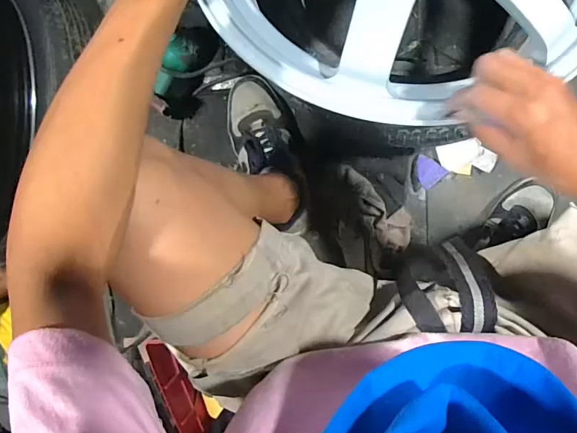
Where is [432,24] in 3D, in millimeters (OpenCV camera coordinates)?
(226, -325, 673)

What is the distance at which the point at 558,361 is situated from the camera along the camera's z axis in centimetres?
30.7

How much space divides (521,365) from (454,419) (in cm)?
5.7

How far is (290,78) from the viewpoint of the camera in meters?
0.380

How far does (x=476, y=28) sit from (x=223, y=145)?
19.20 inches

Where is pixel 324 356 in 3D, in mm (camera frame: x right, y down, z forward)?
(27, 119, 370)

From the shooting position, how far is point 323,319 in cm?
40.3

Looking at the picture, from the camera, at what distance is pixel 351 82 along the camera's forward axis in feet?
1.246

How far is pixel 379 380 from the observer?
262mm

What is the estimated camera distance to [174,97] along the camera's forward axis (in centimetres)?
76.1

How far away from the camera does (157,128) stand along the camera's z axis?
2.509ft

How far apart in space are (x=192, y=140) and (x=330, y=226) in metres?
0.291

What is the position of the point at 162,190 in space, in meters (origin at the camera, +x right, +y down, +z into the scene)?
(-0.089, -0.017, 0.304)

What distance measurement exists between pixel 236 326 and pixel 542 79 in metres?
0.305

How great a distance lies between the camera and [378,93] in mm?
379

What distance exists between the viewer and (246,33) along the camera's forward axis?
384 mm
